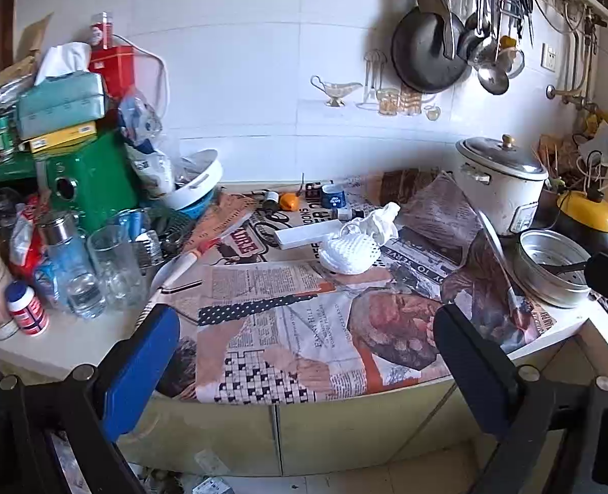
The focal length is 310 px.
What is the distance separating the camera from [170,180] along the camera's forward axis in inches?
23.68

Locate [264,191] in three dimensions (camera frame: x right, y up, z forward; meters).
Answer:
(-0.102, 0.144, 0.796)

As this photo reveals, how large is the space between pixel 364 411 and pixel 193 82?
2.583ft

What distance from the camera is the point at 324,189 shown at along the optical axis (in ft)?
2.578

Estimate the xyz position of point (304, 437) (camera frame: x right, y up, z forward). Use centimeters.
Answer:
(0.0, -38.8, 55.1)

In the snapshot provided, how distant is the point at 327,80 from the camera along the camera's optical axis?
0.671 metres

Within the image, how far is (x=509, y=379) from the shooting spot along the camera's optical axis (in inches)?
2.61

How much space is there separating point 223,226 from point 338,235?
25.5 cm

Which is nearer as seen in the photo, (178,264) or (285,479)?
(178,264)

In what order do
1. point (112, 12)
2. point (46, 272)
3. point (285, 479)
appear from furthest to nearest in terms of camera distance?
point (285, 479)
point (112, 12)
point (46, 272)

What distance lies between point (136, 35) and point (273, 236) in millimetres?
597

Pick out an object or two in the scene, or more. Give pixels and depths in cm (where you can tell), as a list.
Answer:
- crumpled white tissue (379, 218): 64.9 cm
- green box (93, 182): 46.9 cm
- yellow-lidded pot (590, 213)
- newspaper-covered counter (306, 339): 44.9 cm
- metal steamer pot (554, 266)
- white foam net (349, 251)

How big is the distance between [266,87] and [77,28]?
21.67 inches

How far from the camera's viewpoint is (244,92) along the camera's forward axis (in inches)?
26.27

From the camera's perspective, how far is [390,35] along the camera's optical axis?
0.611m

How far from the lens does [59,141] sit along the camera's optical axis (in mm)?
455

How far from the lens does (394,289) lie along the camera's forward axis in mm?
544

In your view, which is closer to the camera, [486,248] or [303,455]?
[486,248]
